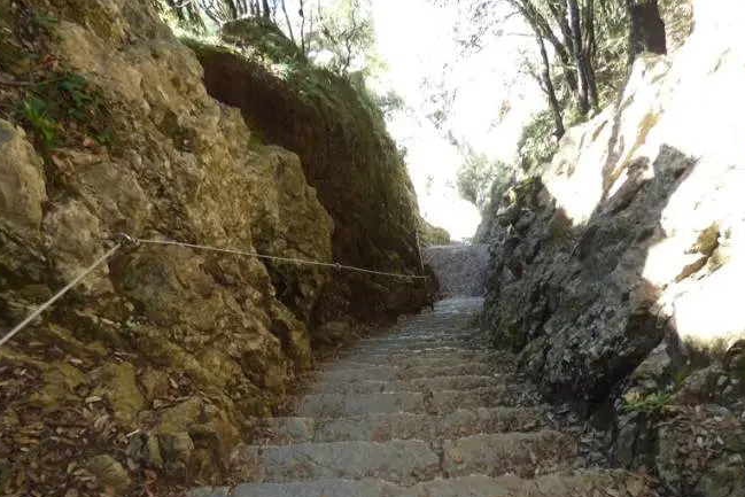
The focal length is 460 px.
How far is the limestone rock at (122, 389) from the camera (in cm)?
274.0
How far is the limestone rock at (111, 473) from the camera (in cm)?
237.9
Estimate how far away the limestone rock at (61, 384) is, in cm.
250.4
